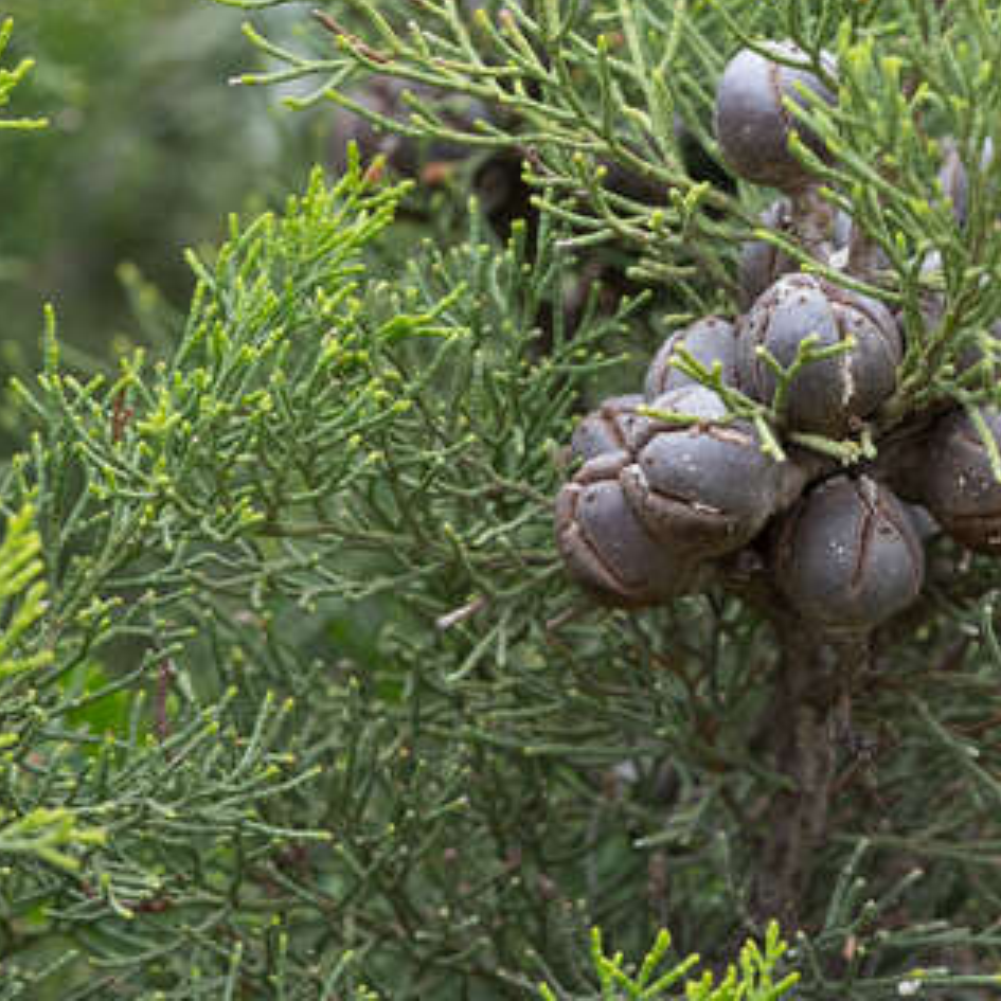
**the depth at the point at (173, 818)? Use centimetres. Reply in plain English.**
Approximately 40.7 cm.

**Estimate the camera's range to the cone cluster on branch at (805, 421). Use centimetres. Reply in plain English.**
Looks like 39.3 cm.

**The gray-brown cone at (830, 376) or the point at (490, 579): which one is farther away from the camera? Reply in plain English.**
Looks like the point at (490, 579).

